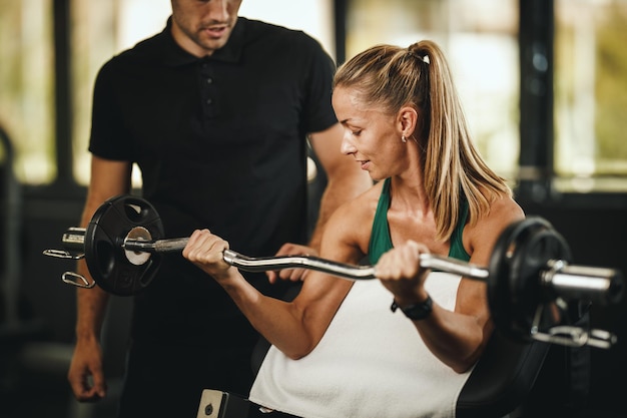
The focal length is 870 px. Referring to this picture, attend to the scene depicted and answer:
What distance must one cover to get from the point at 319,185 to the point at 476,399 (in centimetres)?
201

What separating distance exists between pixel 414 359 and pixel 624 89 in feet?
8.68

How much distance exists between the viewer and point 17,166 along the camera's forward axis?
4.98 metres

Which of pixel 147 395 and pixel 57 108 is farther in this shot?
pixel 57 108

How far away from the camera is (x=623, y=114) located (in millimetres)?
3832

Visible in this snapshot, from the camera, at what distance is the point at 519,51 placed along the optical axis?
13.1 feet

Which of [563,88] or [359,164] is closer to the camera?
[359,164]

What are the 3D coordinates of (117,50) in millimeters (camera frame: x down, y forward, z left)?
(-917, 5027, 1135)

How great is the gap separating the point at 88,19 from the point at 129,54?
3.25 m

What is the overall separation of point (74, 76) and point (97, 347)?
3421 millimetres

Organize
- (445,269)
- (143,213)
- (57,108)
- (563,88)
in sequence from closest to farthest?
(445,269)
(143,213)
(563,88)
(57,108)

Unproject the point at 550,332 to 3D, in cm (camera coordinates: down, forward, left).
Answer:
(19, 131, -36)

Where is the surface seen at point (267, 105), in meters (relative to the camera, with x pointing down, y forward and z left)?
(-0.24, 2.04, 0.11)

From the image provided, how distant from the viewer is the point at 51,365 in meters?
4.35

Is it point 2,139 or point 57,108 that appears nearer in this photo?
point 2,139

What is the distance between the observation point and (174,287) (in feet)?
6.79

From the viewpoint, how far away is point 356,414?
5.31 ft

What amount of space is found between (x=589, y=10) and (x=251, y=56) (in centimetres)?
233

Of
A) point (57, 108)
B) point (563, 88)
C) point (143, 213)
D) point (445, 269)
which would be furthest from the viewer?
point (57, 108)

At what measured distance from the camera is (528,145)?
4.00m

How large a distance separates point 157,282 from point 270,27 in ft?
2.24

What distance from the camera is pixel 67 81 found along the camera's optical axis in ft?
17.0

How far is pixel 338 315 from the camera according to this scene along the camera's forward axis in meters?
1.77
